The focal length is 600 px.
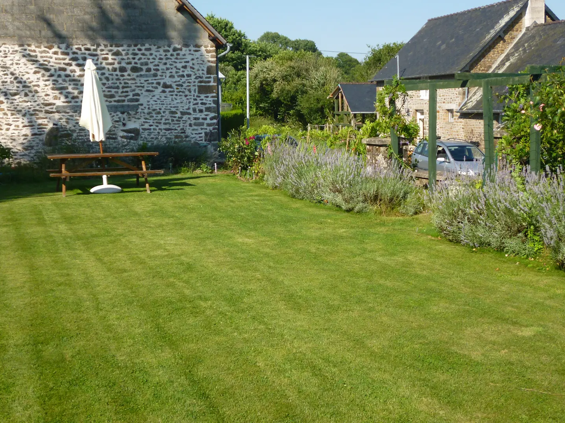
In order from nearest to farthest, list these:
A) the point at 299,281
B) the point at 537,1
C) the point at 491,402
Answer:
the point at 491,402
the point at 299,281
the point at 537,1

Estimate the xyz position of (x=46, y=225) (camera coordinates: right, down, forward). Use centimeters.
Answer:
(-326, 19, 831)

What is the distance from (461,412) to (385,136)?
26.1ft

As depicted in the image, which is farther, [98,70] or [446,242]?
[98,70]

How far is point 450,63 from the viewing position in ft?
94.2

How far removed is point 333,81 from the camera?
44130 millimetres

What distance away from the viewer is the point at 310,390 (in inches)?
136

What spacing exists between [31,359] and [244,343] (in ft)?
4.51

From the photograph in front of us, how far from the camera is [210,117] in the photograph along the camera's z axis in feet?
53.7

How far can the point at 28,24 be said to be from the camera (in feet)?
48.9

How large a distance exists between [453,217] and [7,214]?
653cm

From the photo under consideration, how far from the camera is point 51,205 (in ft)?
32.8

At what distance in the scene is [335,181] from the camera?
958cm

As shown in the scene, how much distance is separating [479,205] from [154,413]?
4.82 meters

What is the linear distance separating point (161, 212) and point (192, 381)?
5896mm

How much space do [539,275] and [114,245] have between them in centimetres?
462

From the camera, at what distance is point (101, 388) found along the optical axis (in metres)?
3.49

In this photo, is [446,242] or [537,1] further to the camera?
[537,1]

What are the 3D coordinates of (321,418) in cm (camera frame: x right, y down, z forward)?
(21, 109, 319)

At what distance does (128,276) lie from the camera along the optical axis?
227 inches

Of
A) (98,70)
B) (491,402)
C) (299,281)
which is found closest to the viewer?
(491,402)

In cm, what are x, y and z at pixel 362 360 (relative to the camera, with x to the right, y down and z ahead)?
(51, 94, 384)
